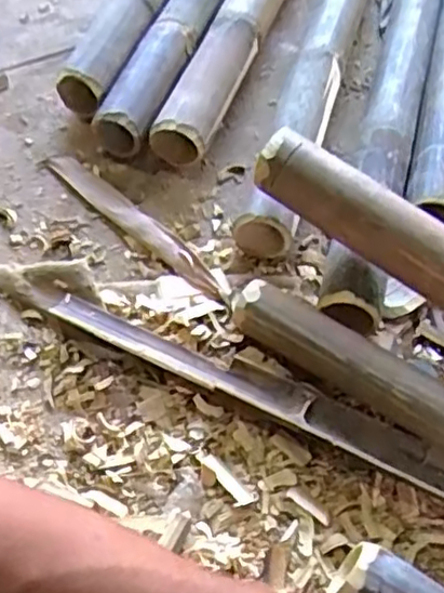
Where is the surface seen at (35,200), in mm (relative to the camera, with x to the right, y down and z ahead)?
(-184, -92, 679)

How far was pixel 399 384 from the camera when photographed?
20.81 inches

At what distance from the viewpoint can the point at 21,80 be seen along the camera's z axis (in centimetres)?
76.0

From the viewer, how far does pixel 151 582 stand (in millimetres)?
280

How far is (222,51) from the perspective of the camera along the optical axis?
725 millimetres

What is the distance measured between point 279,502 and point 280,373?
107 millimetres

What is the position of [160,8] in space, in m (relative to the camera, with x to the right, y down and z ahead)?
(-0.067, -0.302, 0.761)

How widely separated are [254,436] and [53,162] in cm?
35.0

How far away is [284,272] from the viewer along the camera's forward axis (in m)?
0.670

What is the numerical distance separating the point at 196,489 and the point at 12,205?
1.104 ft

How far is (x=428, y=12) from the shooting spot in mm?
795

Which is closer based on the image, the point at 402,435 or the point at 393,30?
the point at 402,435

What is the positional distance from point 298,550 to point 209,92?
17.41 inches

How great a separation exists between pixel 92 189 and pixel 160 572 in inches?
18.60

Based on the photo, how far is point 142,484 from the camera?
0.526 m

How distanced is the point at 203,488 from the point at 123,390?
107mm

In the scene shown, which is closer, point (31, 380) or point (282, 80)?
point (31, 380)

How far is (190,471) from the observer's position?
530mm

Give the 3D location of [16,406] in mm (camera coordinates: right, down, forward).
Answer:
(-172, 92, 561)

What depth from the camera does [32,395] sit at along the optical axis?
0.567 meters

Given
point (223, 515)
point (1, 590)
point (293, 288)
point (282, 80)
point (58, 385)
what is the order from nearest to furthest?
1. point (1, 590)
2. point (223, 515)
3. point (58, 385)
4. point (293, 288)
5. point (282, 80)

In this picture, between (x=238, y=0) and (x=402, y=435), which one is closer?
(x=402, y=435)

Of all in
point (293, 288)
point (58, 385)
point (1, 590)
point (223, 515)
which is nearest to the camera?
point (1, 590)
